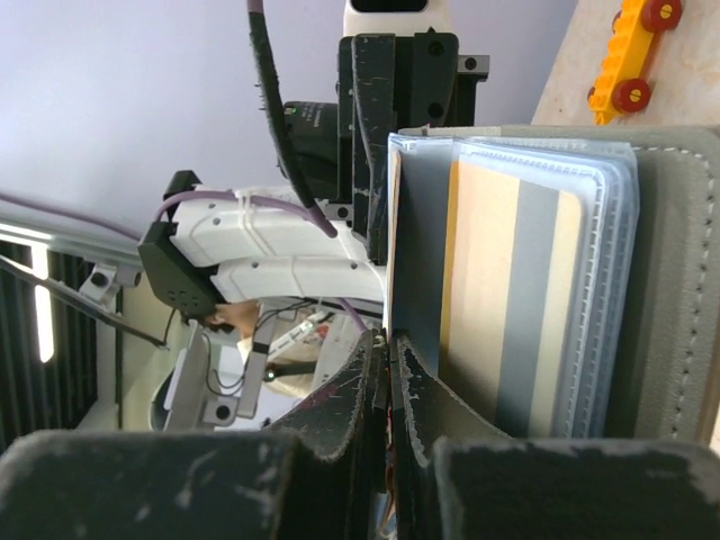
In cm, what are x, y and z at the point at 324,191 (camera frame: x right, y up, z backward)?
(-2.5, 5.7, -35.7)

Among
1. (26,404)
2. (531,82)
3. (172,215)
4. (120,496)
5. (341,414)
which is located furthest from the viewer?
(26,404)

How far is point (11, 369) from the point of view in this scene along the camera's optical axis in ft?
11.02

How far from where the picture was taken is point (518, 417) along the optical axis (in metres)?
0.11

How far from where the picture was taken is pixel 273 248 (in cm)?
44.0

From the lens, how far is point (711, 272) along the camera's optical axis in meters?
0.07

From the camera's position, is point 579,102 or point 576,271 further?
point 579,102

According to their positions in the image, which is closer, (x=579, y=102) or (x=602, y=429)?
(x=602, y=429)

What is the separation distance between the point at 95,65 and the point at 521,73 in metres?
0.59

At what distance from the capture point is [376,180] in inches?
8.12

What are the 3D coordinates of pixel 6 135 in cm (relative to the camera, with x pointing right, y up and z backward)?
(-52.5, 20.1, -76.6)

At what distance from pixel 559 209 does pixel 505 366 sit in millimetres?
40

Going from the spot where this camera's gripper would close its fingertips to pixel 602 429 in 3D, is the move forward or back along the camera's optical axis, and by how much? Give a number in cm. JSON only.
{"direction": "back", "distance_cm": 5.9}

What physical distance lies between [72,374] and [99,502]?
478.5 cm

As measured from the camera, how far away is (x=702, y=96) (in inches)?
12.44

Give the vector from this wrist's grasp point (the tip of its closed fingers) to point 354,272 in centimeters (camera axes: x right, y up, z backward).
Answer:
(-1.2, 1.9, -30.9)

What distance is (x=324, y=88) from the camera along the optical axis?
0.69 metres

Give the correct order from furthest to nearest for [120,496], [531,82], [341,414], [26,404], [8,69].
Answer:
[26,404], [8,69], [531,82], [341,414], [120,496]

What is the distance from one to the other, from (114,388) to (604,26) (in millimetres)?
4995

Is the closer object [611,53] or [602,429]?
[602,429]

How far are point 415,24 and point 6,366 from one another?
12.777 feet

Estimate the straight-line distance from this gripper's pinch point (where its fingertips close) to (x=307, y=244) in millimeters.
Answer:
290

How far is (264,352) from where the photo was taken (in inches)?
33.78

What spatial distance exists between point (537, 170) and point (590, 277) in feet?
0.09

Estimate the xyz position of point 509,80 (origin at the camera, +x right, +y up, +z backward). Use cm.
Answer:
(20.9, 26.6, -66.5)

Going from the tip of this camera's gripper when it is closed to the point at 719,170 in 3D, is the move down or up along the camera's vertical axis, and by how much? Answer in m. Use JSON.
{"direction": "up", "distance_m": 0.037}

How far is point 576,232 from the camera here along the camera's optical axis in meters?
0.09
